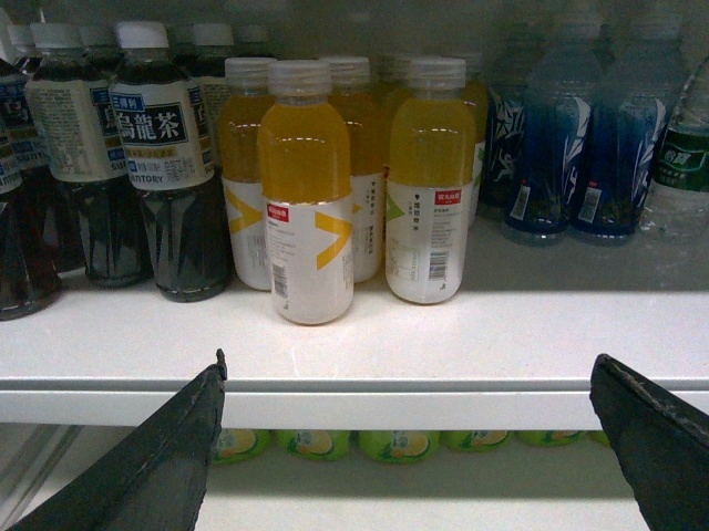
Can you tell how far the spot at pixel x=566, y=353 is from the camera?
32.2 cm
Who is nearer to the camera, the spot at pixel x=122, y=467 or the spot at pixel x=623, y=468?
the spot at pixel x=122, y=467
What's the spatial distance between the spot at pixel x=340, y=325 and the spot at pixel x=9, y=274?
25.9 cm
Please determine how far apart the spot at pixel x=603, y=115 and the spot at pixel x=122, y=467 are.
49.3 cm
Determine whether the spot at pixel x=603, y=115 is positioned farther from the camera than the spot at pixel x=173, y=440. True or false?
true
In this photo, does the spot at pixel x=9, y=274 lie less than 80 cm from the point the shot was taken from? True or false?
true
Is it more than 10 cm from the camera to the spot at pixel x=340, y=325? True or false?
true
